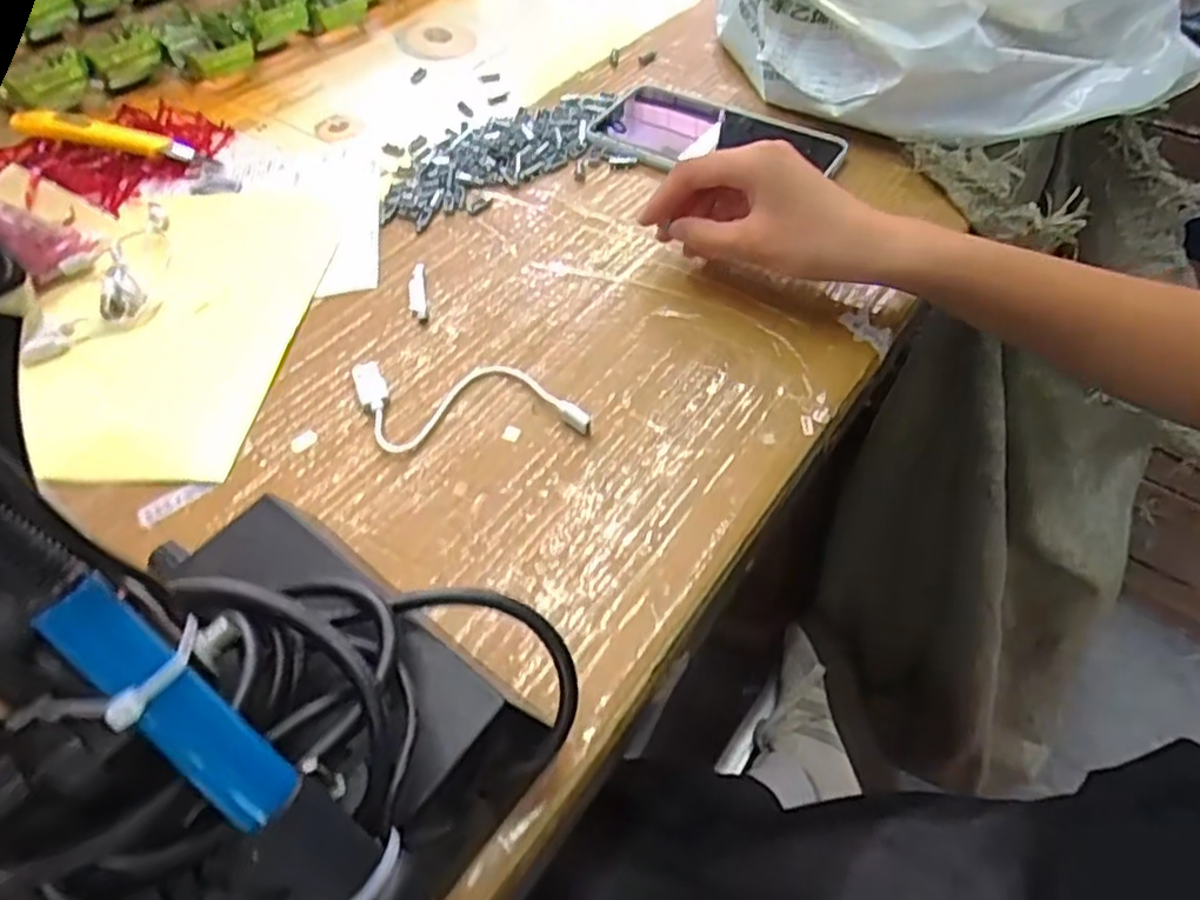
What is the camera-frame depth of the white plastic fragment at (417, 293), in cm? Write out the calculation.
Edge pixels: (417, 262), (420, 323)
Real span across the line of sight ≈ 3.4 cm
Span in pixels = √((420 − 417)² + (323 − 262)²) = 61 px
Focal length ≈ 750 px
Depth = focal length × real span ÷ span in pixels = 750 × 3.4 ÷ 61 = 41.8 cm
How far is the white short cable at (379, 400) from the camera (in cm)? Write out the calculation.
Edge pixels: (358, 405), (589, 414)
Real span across the line of sight ≈ 11.2 cm
Span in pixels = √((589 − 358)² + (414 − 405)²) = 231 px
Depth = focal length × real span ÷ span in pixels = 750 × 11.2 ÷ 231 = 36.4 cm
